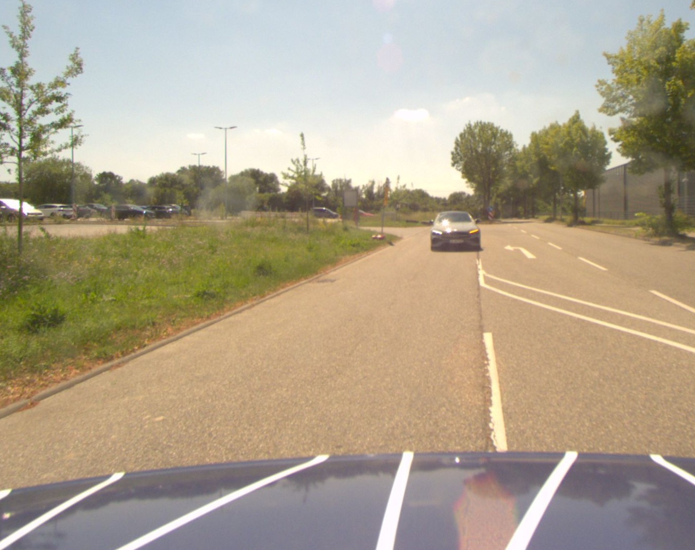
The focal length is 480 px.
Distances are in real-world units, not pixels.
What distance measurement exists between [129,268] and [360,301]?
469cm

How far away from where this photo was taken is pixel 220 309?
27.0 feet

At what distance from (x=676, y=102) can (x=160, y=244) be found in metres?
17.8

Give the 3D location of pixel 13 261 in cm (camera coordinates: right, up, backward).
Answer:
(-543, 29, -886)

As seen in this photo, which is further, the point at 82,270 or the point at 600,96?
the point at 600,96

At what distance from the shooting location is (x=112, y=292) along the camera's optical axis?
29.0ft

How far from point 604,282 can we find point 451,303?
398 cm

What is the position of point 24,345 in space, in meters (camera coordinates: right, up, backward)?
(-3.65, -0.75, -6.28)

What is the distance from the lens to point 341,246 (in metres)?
17.8

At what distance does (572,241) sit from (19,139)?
65.2 feet

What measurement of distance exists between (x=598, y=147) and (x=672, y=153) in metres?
17.4

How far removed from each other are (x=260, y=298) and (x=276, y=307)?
536mm

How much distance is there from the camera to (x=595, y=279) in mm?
10424

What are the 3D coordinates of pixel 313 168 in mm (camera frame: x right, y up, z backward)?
(-1387, 4933, -22095)

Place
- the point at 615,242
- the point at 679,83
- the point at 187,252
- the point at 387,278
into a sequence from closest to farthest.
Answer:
the point at 387,278 → the point at 187,252 → the point at 679,83 → the point at 615,242

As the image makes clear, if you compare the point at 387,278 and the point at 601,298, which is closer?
the point at 601,298

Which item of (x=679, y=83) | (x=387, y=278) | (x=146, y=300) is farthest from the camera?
(x=679, y=83)

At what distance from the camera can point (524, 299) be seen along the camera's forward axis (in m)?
8.61

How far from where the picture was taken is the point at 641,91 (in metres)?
16.1

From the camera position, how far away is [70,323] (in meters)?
6.73

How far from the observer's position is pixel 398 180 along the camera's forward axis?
47.5 m

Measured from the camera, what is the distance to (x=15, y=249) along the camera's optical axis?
32.6 feet

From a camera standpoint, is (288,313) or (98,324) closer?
(98,324)
